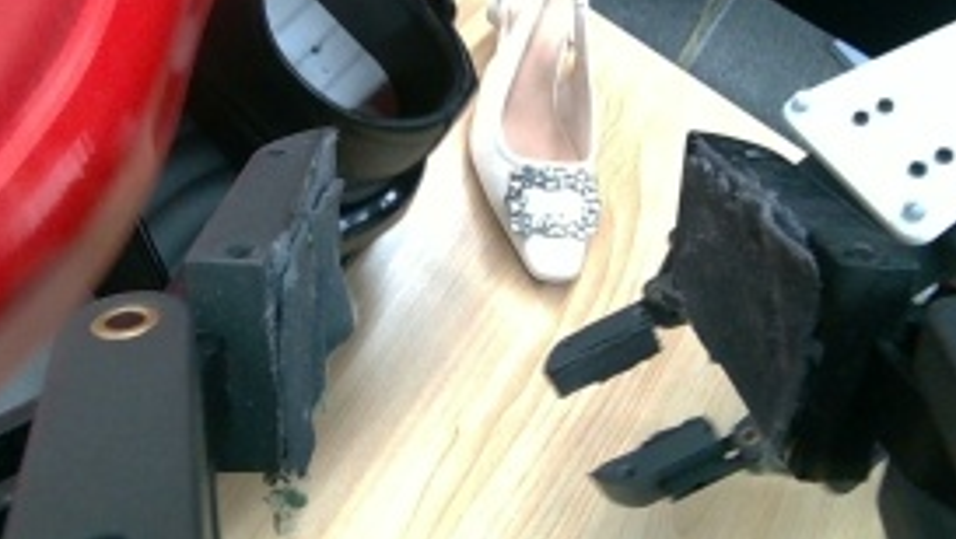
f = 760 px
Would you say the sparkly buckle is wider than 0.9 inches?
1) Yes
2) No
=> 1)
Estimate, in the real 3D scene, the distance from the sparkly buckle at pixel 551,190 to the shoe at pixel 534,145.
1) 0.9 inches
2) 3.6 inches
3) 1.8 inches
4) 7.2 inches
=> 3)
